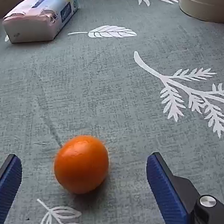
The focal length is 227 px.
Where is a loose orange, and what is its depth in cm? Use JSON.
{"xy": [80, 163], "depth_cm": 14.3}
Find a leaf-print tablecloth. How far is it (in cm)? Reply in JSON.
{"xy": [196, 47], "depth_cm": 24.7}
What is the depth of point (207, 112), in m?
0.178
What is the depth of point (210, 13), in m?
0.288
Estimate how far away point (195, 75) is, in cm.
21.4
